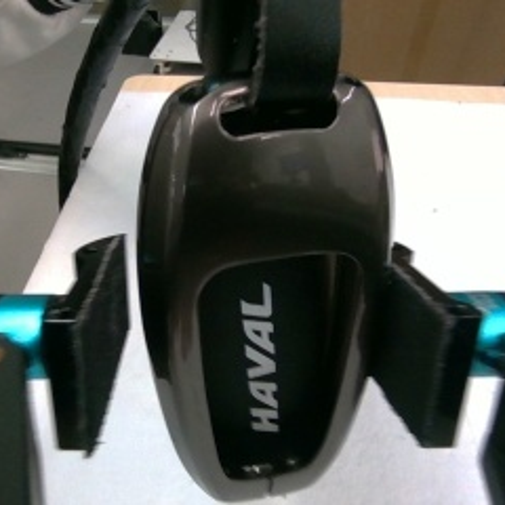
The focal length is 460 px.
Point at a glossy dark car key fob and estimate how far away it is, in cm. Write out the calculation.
Position in the image: (266, 232)
Edges: (139, 289), (377, 289)
Size in pixels = 377 - 139 = 238 px
True size ≈ 4.7 cm
Depth = focal length × true size / size in pixels = 460 × 4.7 / 238 = 9.1 cm
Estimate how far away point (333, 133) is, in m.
0.07
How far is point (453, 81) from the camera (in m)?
1.74
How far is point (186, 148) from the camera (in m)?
0.07
